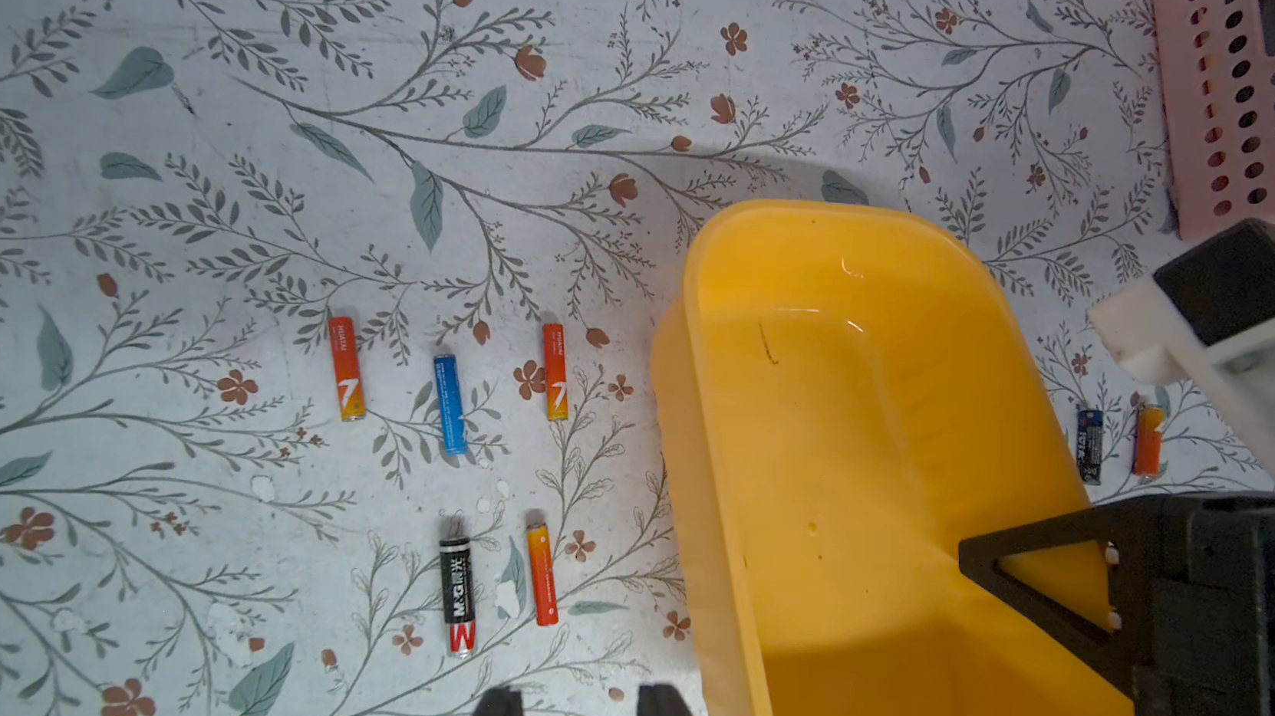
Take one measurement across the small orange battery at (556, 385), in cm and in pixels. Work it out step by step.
Physical size ≈ 4.3 cm
Opposite edges: (553, 324), (558, 420)
Apparent size = √((558 − 553)² + (420 − 324)²) = 96 px
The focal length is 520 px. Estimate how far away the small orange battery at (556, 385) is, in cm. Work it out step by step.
Depth = focal length × physical size ÷ apparent size = 520 × 4.3 ÷ 96 = 23.3 cm
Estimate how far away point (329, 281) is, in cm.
23.6
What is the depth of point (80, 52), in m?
0.221
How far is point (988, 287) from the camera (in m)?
0.231
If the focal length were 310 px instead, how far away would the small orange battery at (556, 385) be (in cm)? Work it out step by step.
Depth = focal length × physical size ÷ apparent size = 310 × 4.3 ÷ 96 = 13.9 cm
